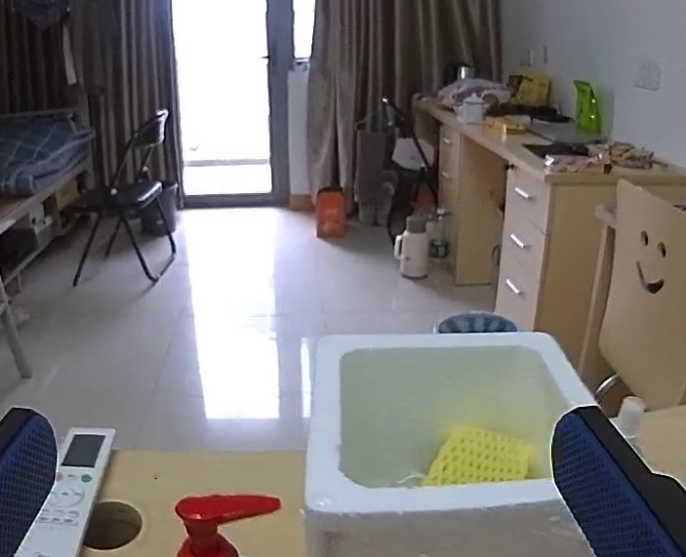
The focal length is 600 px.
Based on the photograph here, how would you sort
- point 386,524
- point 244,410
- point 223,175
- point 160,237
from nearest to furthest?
point 386,524, point 244,410, point 160,237, point 223,175

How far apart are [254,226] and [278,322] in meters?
1.15

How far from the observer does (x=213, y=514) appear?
21.1cm

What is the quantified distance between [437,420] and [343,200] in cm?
286.6

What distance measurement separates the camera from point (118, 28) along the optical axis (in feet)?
10.17

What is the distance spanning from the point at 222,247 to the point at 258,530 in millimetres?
2713

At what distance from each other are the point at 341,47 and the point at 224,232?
125.1 cm

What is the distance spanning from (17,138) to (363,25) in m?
2.04

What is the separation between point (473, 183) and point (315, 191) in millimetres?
1328

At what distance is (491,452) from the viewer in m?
0.41

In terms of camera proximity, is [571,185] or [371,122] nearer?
[571,185]

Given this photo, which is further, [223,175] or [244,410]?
[223,175]

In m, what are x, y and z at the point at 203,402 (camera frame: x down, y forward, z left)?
(0.393, 1.826, 0.432)

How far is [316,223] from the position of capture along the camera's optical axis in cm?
342.9

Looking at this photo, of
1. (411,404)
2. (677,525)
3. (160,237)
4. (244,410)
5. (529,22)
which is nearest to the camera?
(677,525)

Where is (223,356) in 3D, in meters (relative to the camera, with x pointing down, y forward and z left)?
(0.280, 2.098, 0.420)

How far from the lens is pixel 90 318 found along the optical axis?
2302mm

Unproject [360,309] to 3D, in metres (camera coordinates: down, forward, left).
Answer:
(0.129, 2.469, -0.073)

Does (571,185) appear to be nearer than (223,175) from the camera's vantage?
Yes

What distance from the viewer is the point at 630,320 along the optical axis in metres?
1.15

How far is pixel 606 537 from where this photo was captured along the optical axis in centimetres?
9.0

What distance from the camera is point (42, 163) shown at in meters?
2.68

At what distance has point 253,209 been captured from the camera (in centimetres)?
368.5
